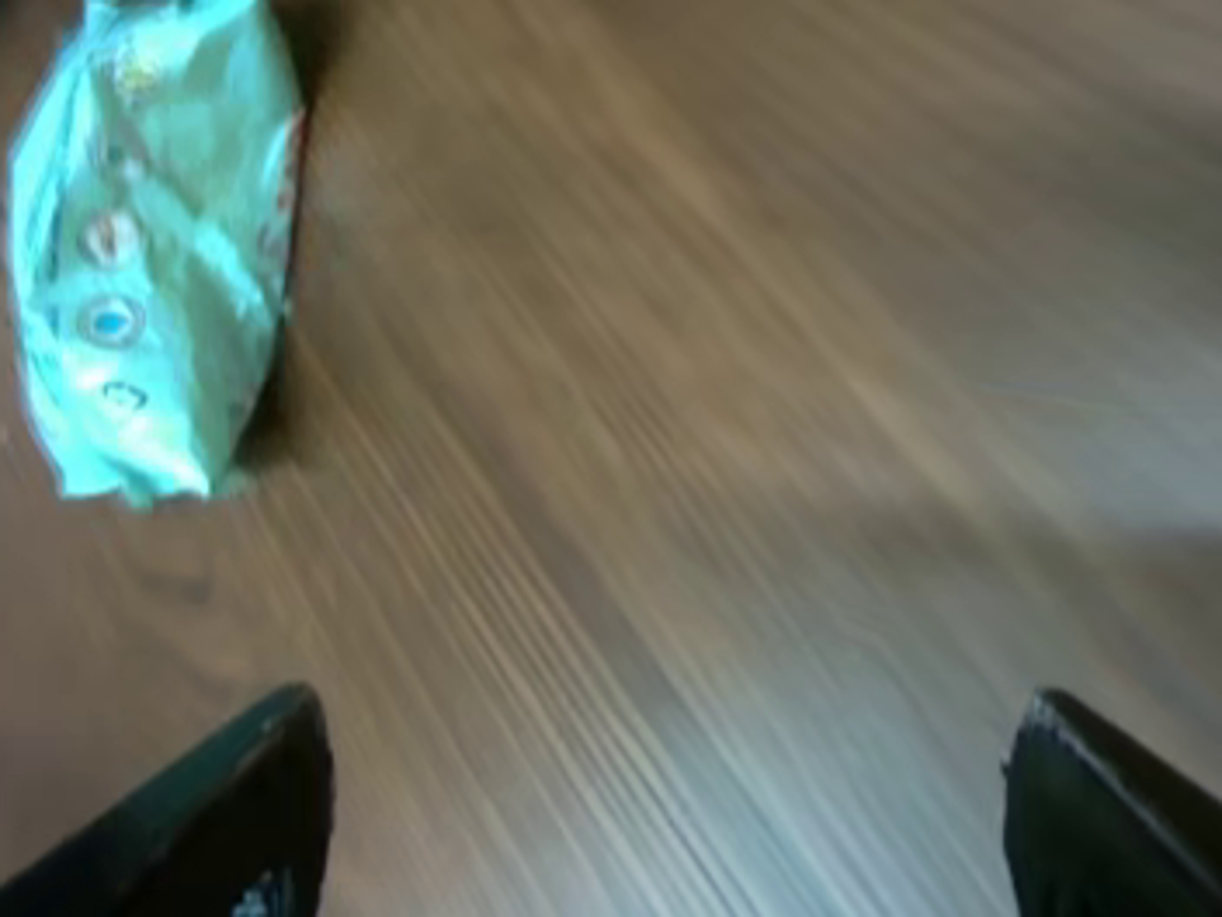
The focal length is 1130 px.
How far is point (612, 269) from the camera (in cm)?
21.3
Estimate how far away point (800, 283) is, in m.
0.19
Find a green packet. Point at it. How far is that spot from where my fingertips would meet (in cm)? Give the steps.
Where the fingertips would meet: pixel (660, 749), depth ≈ 9.5 cm
Green packet: pixel (161, 137), depth ≈ 23.3 cm
Ahead = object depth − fingertip depth = 23.3 − 9.5 = 13.8 cm
Right of the fingertips ≈ -10.4 cm
Down from the fingertips ≈ -7.6 cm
Total distance = √(ahead² + right² + down²) = √(13.8² + (-10.4)² + (-7.6)²) = 18.9 cm
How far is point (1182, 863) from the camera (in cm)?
6.5
